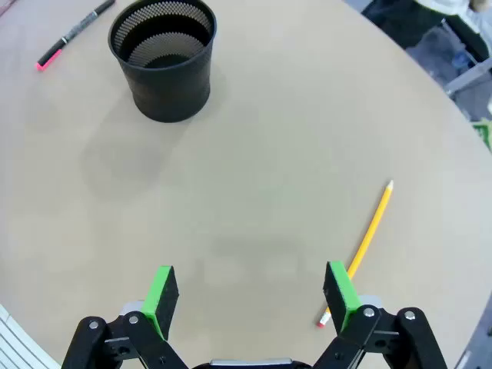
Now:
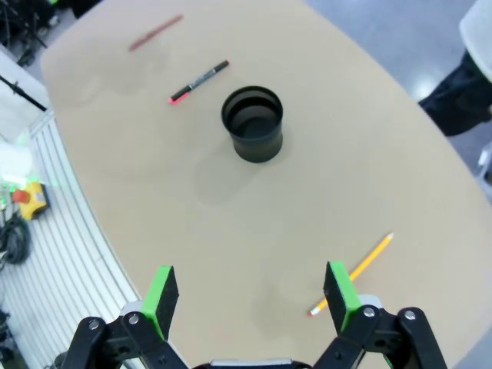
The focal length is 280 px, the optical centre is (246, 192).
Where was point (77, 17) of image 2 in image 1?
out of view
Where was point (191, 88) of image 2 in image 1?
[64, 42]
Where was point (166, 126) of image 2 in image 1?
[35, 103]
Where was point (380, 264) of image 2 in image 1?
[385, 226]
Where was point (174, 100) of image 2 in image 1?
[42, 64]
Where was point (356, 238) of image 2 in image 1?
[348, 200]
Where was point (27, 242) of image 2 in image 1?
out of view
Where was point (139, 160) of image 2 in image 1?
[6, 163]
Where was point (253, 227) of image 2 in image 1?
[196, 222]
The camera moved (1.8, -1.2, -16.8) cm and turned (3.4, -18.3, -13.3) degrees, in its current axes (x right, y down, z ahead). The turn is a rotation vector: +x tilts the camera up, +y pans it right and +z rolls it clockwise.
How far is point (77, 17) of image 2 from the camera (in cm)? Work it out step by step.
Same point in image 1: out of view, so can't triangulate
Estimated depth ≈ 134.9 cm
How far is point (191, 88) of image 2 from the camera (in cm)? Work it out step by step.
Same point in image 1: (64, 42)
Lens distortion: too large to triangulate
Estimated depth ≈ 48.6 cm
